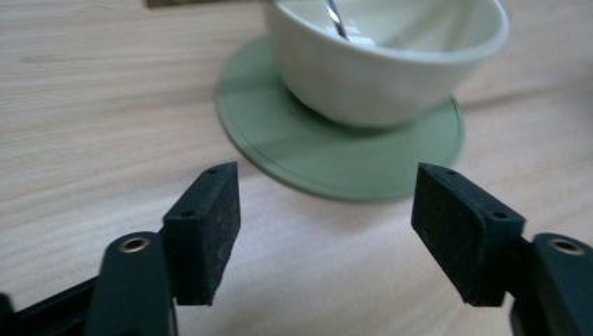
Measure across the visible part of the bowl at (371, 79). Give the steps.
True size ≈ 8.7 cm
Opposite edges: (279, 63), (477, 63)
Size in pixels = 477 − 279 = 198 px
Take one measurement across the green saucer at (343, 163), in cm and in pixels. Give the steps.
True size ≈ 14.0 cm
Opposite edges: (217, 93), (446, 165)
Size in pixels = √((446 − 217)² + (165 − 93)²) = 240 px
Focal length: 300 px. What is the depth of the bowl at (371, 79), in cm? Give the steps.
Distance = focal length × true size / size in pixels = 300 × 8.7 / 198 = 13.2 cm
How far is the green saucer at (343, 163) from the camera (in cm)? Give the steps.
Distance = focal length × true size / size in pixels = 300 × 14.0 / 240 = 17.5 cm
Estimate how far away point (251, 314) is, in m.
0.118
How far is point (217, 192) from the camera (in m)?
0.078
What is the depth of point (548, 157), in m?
0.192
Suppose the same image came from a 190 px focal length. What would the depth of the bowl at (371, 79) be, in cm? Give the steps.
Distance = focal length × true size / size in pixels = 190 × 8.7 / 198 = 8.3 cm
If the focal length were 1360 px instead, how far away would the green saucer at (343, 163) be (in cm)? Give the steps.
Distance = focal length × true size / size in pixels = 1360 × 14.0 / 240 = 79.3 cm
